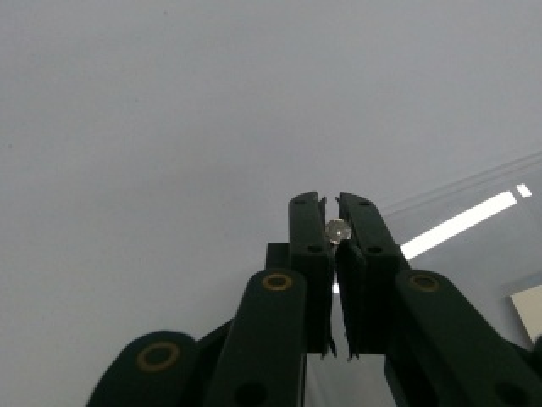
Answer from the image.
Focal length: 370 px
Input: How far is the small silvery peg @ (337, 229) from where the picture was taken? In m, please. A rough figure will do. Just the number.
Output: 0.09
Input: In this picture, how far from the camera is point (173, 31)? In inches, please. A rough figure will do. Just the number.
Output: 7
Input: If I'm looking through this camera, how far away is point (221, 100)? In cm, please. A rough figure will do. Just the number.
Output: 17
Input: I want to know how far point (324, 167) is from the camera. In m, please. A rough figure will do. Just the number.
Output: 0.16
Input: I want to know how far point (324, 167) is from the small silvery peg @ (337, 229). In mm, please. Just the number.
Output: 69
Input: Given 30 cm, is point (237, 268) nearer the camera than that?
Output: yep
